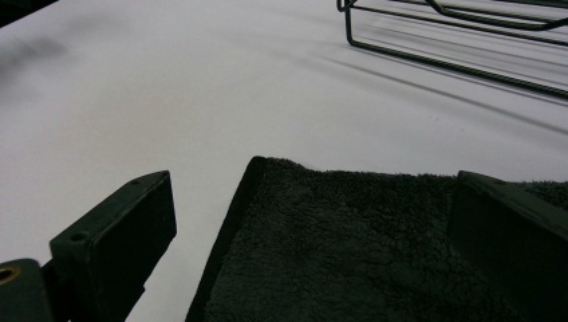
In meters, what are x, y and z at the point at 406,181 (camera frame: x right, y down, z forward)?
(0.064, 0.011, 0.152)

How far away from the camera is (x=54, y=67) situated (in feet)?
1.113

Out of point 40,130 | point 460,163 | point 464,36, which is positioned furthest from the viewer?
point 40,130

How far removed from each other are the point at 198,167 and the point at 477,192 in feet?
0.527

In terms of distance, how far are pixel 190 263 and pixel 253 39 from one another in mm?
218

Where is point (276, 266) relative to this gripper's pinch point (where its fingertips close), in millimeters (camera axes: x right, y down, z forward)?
(-12, 45, 28)

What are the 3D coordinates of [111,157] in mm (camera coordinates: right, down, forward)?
(-130, -2, 220)

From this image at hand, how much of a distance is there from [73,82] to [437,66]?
1.150 ft

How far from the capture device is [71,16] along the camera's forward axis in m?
0.440

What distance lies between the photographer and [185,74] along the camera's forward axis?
0.271m

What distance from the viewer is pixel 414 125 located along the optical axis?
18.1cm

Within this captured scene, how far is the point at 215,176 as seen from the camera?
188mm

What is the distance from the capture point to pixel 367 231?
0.142 m

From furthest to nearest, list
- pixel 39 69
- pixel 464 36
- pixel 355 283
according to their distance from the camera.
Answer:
pixel 39 69, pixel 464 36, pixel 355 283

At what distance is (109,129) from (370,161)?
0.694 ft

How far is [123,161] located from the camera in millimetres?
214

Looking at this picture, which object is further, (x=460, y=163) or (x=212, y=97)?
(x=212, y=97)

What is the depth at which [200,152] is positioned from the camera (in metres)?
0.205

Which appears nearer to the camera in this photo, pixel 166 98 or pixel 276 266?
pixel 276 266

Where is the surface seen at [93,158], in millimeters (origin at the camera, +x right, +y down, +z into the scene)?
(-147, -1, 224)

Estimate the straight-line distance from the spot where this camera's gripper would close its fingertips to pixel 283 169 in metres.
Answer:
0.063

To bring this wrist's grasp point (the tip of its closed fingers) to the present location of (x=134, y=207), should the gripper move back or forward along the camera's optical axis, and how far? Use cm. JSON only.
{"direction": "back", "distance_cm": 4.1}

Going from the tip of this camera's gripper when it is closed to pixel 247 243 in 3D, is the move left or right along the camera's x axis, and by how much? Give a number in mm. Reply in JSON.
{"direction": "left", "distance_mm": 28}

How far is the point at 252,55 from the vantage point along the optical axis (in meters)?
0.268

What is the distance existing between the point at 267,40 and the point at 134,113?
0.138 metres

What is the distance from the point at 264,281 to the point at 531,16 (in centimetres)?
27.1

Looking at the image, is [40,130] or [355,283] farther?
[40,130]
